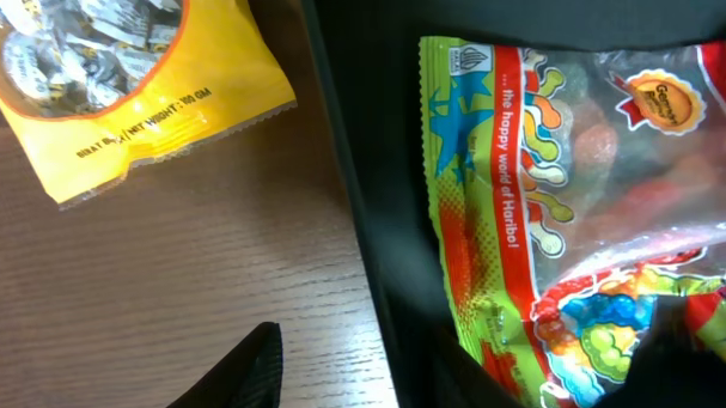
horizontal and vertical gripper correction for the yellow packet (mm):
left: 65, then up: 57
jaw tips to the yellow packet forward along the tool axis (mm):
53
